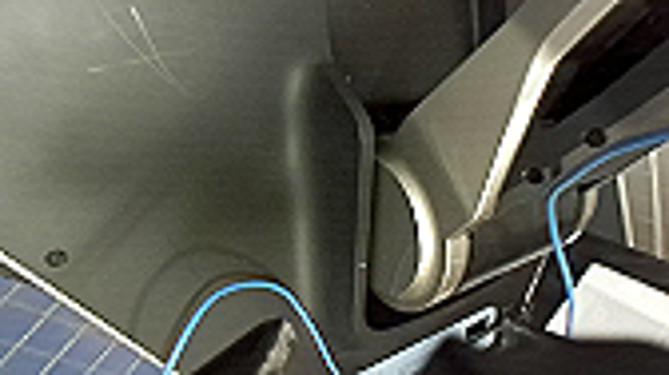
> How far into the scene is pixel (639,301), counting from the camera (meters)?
0.764 meters
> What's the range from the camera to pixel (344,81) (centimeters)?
23.7 centimeters
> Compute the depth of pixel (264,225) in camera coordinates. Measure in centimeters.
25.0 centimeters
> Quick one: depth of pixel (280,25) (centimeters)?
22.6 centimeters
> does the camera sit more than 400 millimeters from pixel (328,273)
no
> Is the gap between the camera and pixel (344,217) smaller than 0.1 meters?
no
